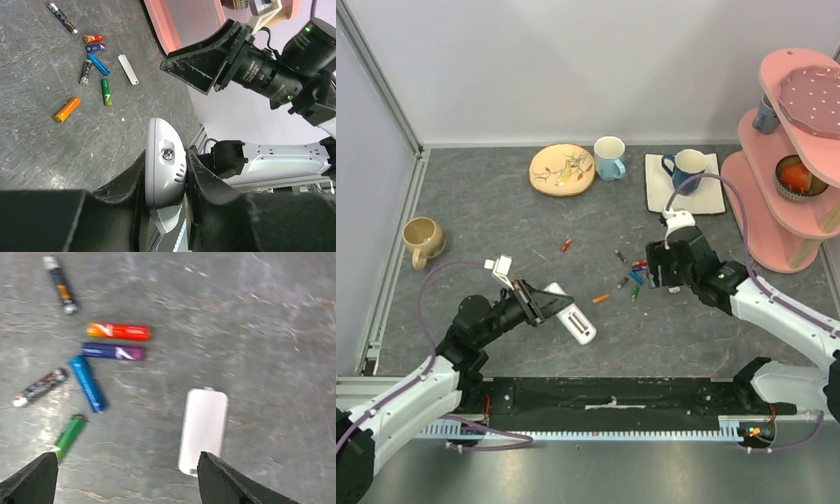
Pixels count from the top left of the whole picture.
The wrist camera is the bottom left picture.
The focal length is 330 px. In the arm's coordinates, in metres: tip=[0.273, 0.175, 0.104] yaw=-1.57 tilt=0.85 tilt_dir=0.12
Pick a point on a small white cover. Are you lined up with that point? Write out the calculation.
Small white cover: at (204, 429)
Going straight down, the gripper lands at: (142, 438)
Offset right in the picture ≈ 0.044 m
Offset up in the picture ≈ 0.008 m
Picture right, in the arm's axes = (cos(yaw), sin(yaw)) = (cos(-1.57), sin(-1.57)) = (0.001, -1.000)
Picture up, in the arm's axes = (-sin(yaw), cos(yaw)) = (1.000, 0.001)
Move = offset right × picture right + offset up × picture up = 0.044 × (0.001, -1.000) + 0.008 × (1.000, 0.001) = (0.008, -0.044) m
Goal = tip + move = (0.273, 0.175) + (0.008, -0.044) = (0.281, 0.131) m
Length of the move = √(0.008² + (-0.044)²) = 0.045 m
Lined up (within 0.02 m)? 0.045 ≥ 0.02, so no
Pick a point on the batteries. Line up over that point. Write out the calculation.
Batteries: at (69, 436)
Going straight down, the gripper lands at: (142, 438)
Offset right in the picture ≈ -0.052 m
Offset up in the picture ≈ 0.003 m
Picture right, in the arm's axes = (cos(yaw), sin(yaw)) = (cos(-1.57), sin(-1.57)) = (0.001, -1.000)
Picture up, in the arm's axes = (-sin(yaw), cos(yaw)) = (1.000, 0.001)
Move = offset right × picture right + offset up × picture up = -0.052 × (0.001, -1.000) + 0.003 × (1.000, 0.001) = (0.003, 0.052) m
Goal = tip + move = (0.273, 0.175) + (0.003, 0.052) = (0.276, 0.227) m
Length of the move = √(0.003² + 0.052²) = 0.052 m
Lined up already (within 0.02 m)? 0.052 ≥ 0.02, so no
